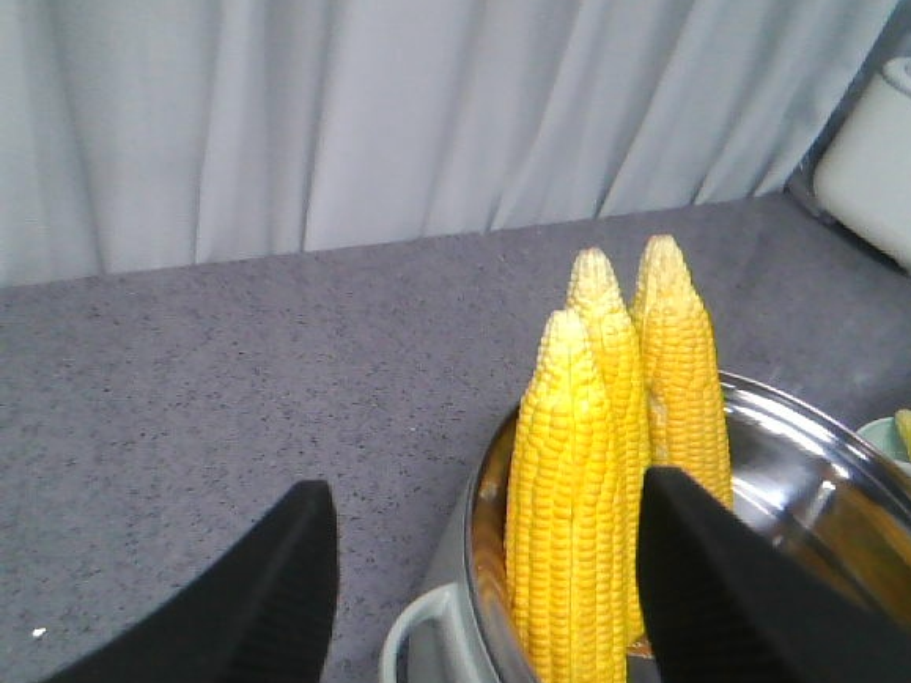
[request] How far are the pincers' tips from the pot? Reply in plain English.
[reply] The pot sits 33.2 cm from the gripper's fingertips.
